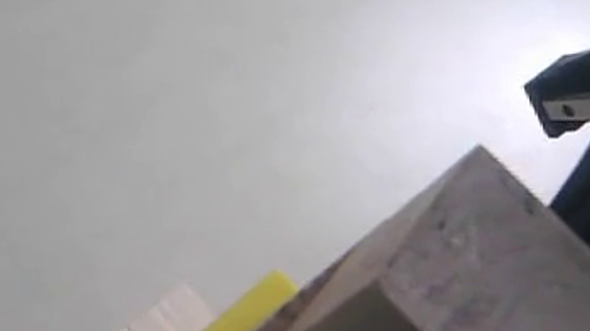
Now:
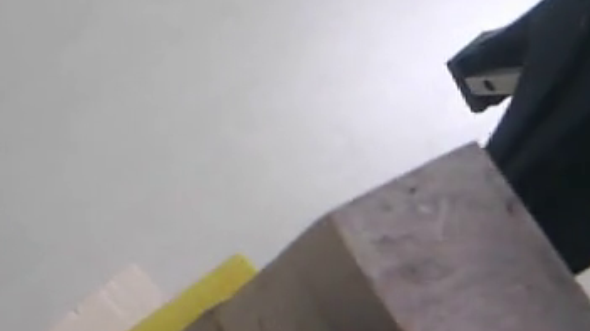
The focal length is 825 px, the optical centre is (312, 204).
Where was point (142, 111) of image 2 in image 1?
[195, 133]
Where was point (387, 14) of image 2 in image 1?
[439, 41]
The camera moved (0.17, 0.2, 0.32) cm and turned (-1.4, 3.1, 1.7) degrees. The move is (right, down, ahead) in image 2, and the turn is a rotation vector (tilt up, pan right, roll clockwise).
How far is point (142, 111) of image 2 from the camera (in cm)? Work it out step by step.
Match in image 1: (195, 133)
Lens distortion: small
Without the rotation = (195, 133) rotated by (1.4, -3.1, -1.7) degrees = (146, 116)
Parallax in y = 116 - 111 = 5 px, too small to triangulate
Depth ~ 39.8 cm
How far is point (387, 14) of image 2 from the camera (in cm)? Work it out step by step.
Match in image 1: (439, 41)
Lens distortion: small
Without the rotation = (439, 41) rotated by (1.4, -3.1, -1.7) degrees = (389, 18)
Parallax in y = 18 - 14 = 4 px, too small to triangulate
Depth ~ 52.8 cm
